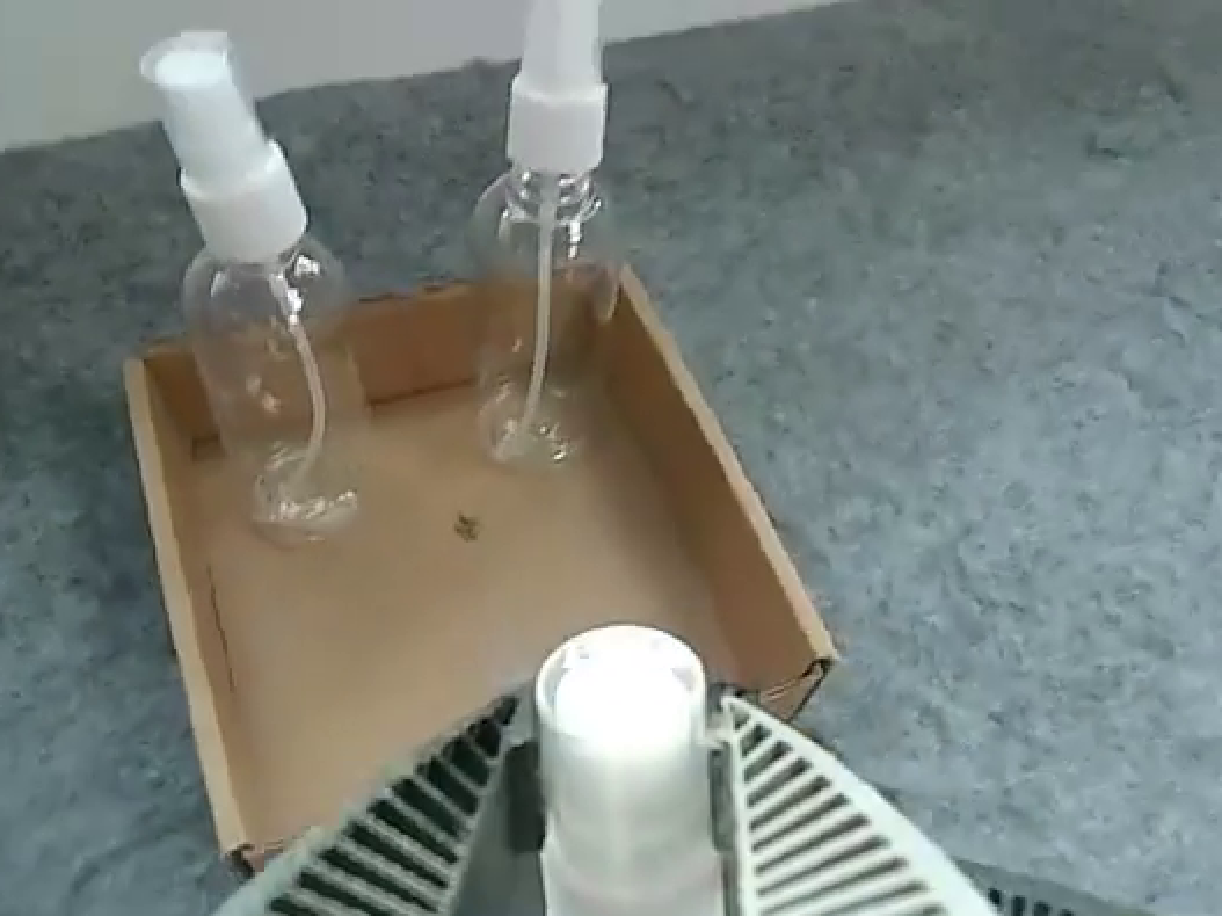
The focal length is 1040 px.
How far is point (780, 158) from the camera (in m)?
0.519
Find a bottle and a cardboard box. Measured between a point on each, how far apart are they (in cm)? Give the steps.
Bottle: pixel (265, 295), depth ≈ 31.6 cm
Cardboard box: pixel (332, 655), depth ≈ 37.0 cm
Gap across the image ≈ 11.3 cm
Depth gap = 37.0 − 31.6 = 5.4 cm
Straight-line distance = √(gap across the image² + depth gap²) = √(11.3² + 5.4²) = 12.5 cm
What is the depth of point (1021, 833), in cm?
33.8
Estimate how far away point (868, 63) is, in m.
0.568
